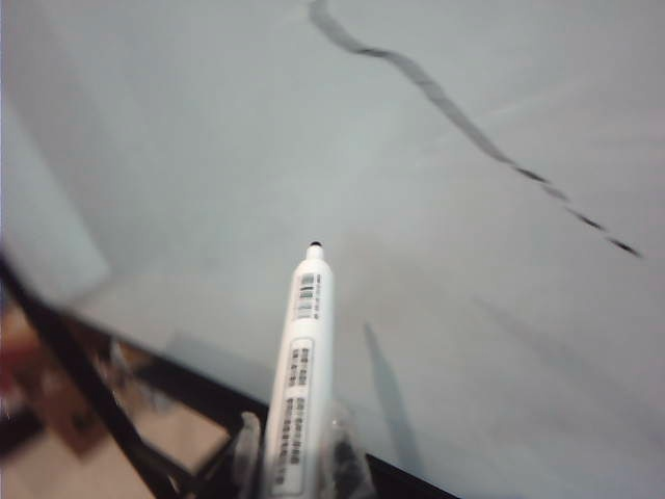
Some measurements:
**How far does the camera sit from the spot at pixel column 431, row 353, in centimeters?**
Depth: 25.8 cm.

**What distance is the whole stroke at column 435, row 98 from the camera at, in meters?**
Its depth is about 0.182 m.

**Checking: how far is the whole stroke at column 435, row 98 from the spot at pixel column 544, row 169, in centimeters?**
4.9 cm

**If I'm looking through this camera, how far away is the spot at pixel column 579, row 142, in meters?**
Approximately 0.158 m.

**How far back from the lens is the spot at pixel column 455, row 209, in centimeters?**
Roughly 20.1 cm.

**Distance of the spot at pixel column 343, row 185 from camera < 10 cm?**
no

